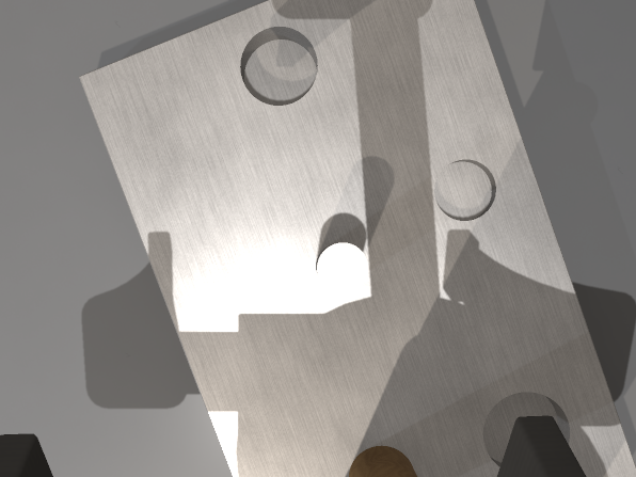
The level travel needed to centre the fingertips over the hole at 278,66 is 0.106 meters.
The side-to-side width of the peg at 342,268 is 0.016 meters.
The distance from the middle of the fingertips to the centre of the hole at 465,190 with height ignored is 0.087 meters.
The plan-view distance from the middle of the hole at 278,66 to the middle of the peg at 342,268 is 0.076 meters.
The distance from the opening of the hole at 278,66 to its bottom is 0.013 meters.
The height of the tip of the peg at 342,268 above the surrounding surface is 0.032 meters.
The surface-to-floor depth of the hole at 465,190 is 0.005 meters.
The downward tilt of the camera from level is 88°.
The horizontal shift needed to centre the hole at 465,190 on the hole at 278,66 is 0.082 meters.
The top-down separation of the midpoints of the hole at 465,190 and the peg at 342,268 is 0.054 meters.
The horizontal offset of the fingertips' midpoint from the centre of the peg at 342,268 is 0.037 meters.
